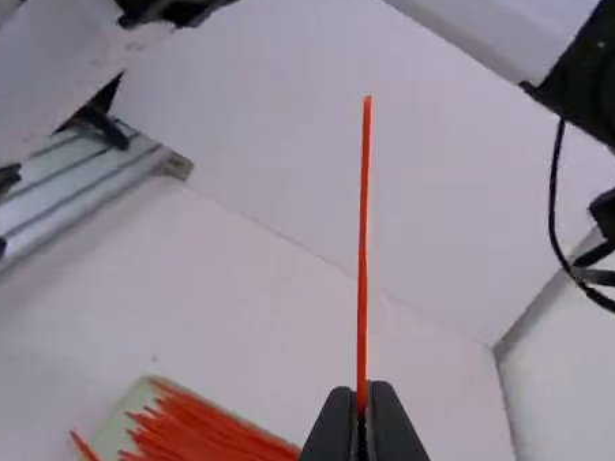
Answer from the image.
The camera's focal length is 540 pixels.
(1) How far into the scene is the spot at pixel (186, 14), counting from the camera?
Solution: 32.1 cm
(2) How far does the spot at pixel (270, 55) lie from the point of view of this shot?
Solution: 80.8 cm
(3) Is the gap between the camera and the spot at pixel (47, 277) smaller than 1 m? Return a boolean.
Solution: True
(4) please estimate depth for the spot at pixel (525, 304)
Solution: 90.3 cm
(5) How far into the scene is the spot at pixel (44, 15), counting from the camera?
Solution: 31.3 cm
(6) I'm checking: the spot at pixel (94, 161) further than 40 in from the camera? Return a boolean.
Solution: False
